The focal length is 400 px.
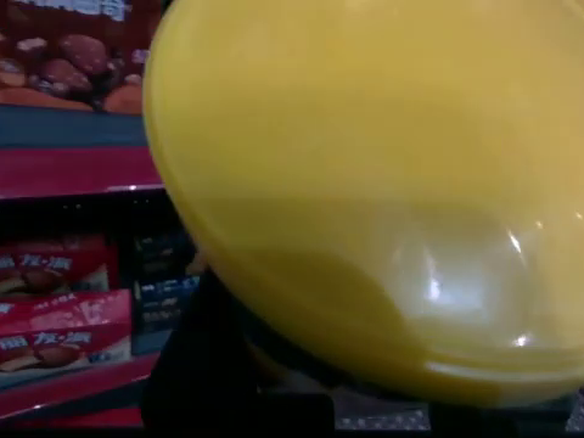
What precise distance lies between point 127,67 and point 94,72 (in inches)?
1.10

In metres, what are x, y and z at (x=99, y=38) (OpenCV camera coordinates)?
(-0.163, -0.153, 0.348)

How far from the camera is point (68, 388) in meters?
0.596

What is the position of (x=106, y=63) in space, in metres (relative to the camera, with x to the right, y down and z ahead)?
(-0.164, -0.137, 0.364)

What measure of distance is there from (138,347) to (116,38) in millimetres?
457

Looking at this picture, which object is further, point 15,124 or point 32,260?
point 32,260

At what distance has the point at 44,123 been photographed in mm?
360

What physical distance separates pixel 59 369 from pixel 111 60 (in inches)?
17.65

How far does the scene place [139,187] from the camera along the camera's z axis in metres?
0.381

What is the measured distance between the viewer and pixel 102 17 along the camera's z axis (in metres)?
0.339

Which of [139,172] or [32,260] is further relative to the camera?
[32,260]

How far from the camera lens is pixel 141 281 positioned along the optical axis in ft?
2.301

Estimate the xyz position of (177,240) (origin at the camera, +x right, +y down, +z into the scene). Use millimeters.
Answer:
(-190, 36, 681)

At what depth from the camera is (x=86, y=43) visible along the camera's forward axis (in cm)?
34.8

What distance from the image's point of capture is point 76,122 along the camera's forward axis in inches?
14.60

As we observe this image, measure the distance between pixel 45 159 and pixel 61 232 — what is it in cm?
31.7

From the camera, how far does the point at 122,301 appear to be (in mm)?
573

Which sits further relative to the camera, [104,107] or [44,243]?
[44,243]

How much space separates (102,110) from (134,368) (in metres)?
0.412

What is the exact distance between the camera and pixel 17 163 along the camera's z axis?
337mm

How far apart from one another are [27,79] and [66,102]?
0.033m
